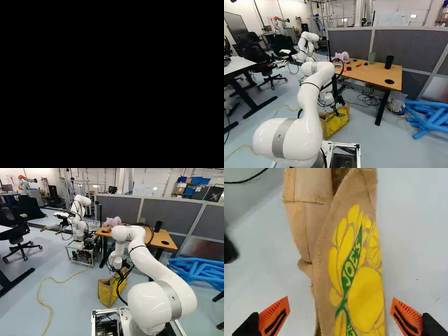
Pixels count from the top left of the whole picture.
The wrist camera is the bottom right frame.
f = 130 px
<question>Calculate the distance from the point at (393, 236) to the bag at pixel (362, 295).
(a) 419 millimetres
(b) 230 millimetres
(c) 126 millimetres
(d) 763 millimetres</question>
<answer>(b) 230 millimetres</answer>
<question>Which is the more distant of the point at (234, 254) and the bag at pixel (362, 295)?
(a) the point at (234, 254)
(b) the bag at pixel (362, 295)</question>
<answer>(a) the point at (234, 254)</answer>
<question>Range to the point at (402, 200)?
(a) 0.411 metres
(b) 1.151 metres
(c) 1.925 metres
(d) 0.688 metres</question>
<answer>(a) 0.411 metres</answer>
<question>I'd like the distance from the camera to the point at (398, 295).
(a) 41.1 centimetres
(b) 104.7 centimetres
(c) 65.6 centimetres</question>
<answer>(a) 41.1 centimetres</answer>
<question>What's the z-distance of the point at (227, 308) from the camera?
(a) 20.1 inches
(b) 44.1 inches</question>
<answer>(a) 20.1 inches</answer>
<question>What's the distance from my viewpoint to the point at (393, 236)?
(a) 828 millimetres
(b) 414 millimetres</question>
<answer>(b) 414 millimetres</answer>
